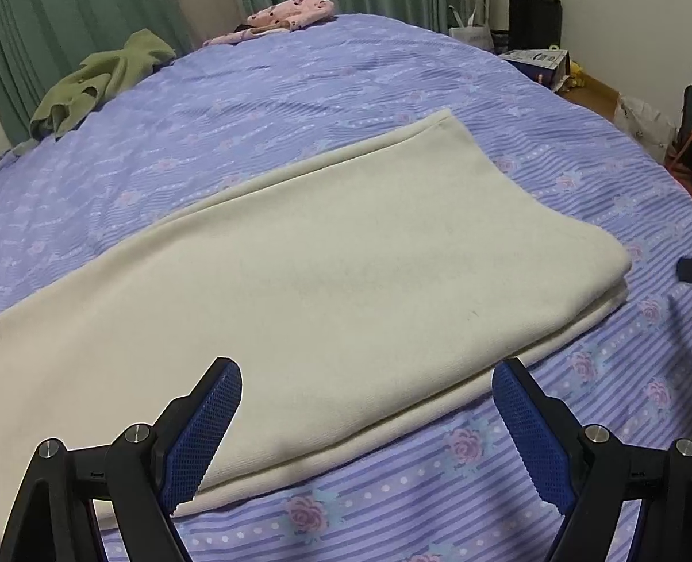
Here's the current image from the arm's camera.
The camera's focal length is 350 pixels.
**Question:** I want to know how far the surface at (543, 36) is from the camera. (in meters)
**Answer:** 1.554

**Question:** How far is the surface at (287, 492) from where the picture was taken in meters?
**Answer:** 0.159

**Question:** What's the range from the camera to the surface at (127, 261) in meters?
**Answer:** 0.284

